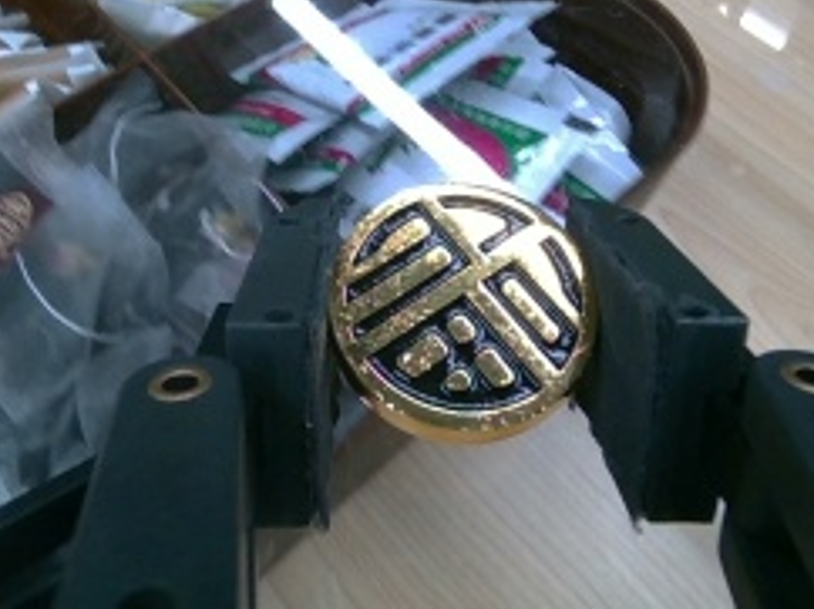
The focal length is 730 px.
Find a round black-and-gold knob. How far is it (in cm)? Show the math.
Position in the image: (462, 297)
Edges: (462, 186), (462, 439)
Span in pixels = 439 − 186 = 253 px
Real span ≈ 3.2 cm
Depth = focal length × real span / span in pixels = 730 × 3.2 / 253 = 9.2 cm
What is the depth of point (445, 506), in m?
0.20
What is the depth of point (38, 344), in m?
0.16
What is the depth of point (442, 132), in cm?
21.5
